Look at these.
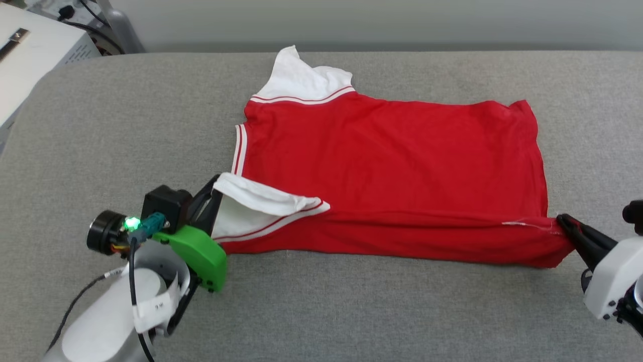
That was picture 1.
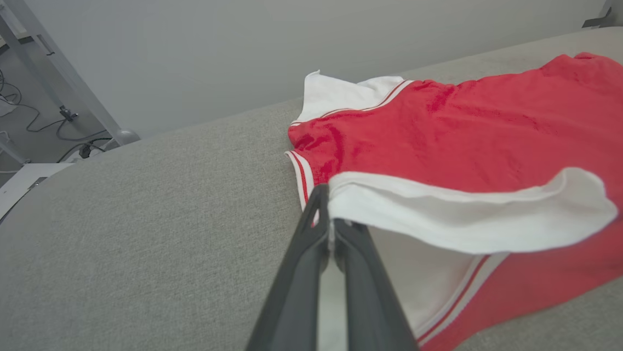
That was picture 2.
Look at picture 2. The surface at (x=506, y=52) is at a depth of 0.373 metres.
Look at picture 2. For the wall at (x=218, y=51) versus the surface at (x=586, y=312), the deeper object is the wall at (x=218, y=51).
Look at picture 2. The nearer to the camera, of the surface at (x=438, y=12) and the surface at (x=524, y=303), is the surface at (x=524, y=303).
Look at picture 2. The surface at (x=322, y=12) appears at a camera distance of 0.451 metres.
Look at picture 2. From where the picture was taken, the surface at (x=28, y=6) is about 0.383 metres away.
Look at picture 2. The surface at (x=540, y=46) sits 0.377 metres from the camera.
